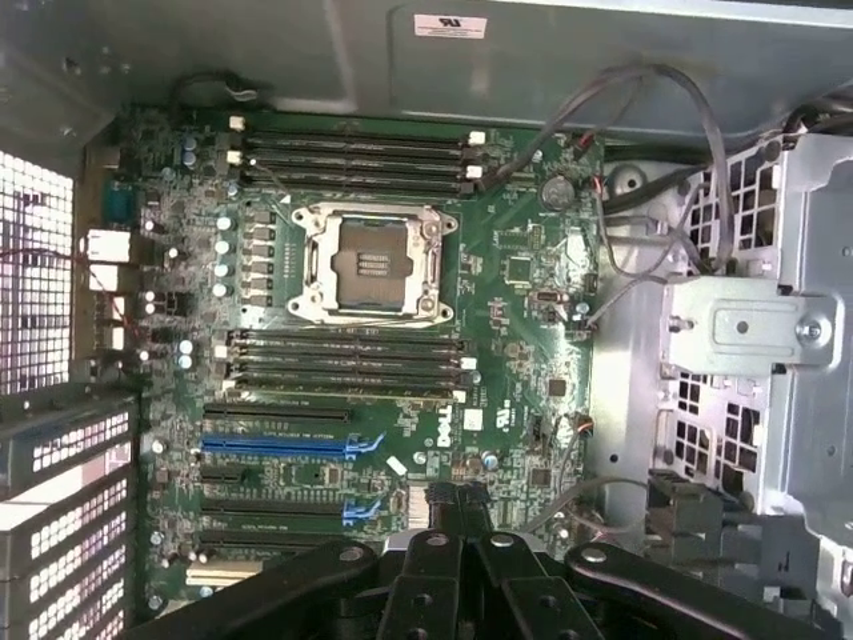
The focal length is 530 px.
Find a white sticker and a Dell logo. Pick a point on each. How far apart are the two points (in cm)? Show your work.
White sticker: pixel (448, 23), depth ≈ 21.9 cm
Dell logo: pixel (443, 428), depth ≈ 33.6 cm
Gap in the image plane ≈ 19.3 cm
Depth gap = 33.6 - 21.9 = 11.7 cm
Straight-line distance = sqrt(gap in the image plane^2 + depth gap^2) = sqrt(19.3^2 + 11.7^2) = 22.6 cm
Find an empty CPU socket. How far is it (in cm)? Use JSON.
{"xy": [367, 263], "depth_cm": 32.8}
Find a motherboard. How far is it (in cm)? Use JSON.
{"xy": [519, 266], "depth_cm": 33.4}
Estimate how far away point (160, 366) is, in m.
0.33
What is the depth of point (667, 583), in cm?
8.7
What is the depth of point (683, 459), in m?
0.34
